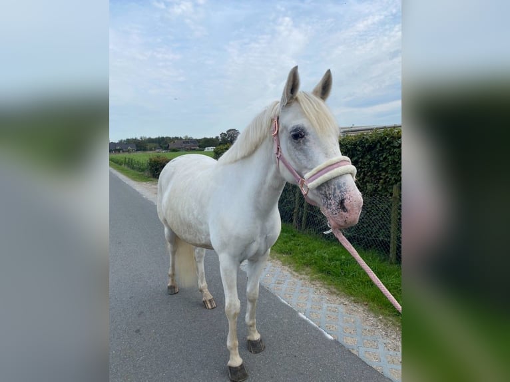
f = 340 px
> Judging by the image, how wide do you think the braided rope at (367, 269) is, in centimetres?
2.2 cm or so.
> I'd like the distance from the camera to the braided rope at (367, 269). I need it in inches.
45.9 in, roughly.
